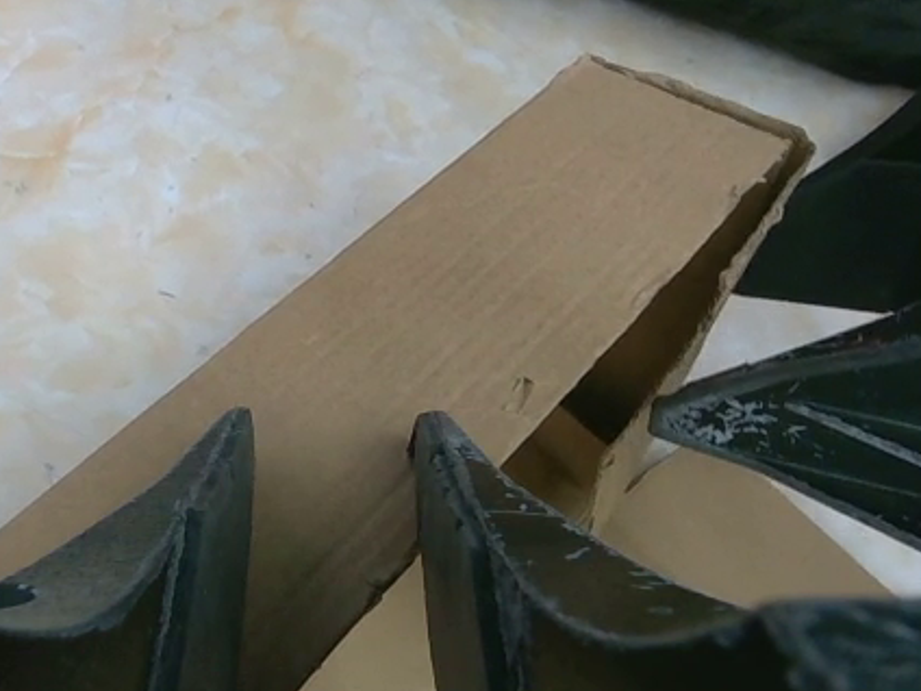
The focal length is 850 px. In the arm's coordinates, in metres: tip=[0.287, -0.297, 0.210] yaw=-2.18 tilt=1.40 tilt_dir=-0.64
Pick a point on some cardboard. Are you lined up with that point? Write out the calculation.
Cardboard: at (600, 220)
Spot straight below the gripper: (336, 452)
Error right in the picture ~ 0.060 m
Error up in the picture ~ 0.059 m
Picture right, in the arm's axes = (cos(yaw), sin(yaw)) = (cos(-2.18), sin(-2.18)) = (-0.572, -0.820)
Picture up, in the arm's axes = (-sin(yaw), cos(yaw)) = (0.820, -0.572)
Move = error right * picture right + error up * picture up = 0.060 * (-0.572, -0.820) + 0.059 * (0.820, -0.572) = (0.014, -0.083) m
New position = tip + move = (0.287, -0.297) + (0.014, -0.083) = (0.301, -0.380) m
Distance to move = sqrt(0.014**2 + (-0.083)**2) = 0.084 m
Lined up (within 0.02 m)? 0.084 >= 0.02, so no
